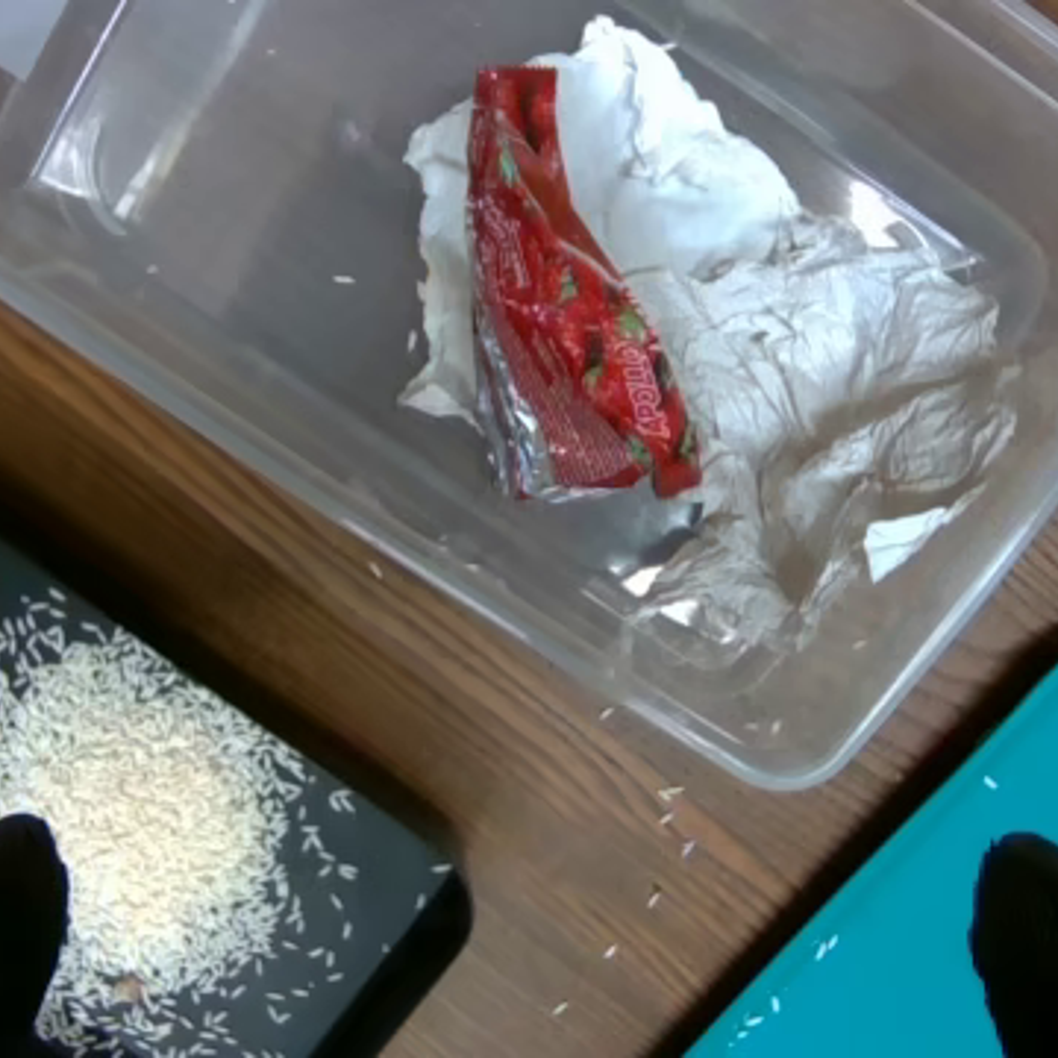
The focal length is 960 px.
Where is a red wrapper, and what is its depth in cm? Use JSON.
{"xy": [583, 401], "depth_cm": 28.2}
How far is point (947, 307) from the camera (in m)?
0.281
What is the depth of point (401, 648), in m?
0.343
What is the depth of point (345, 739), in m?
0.348
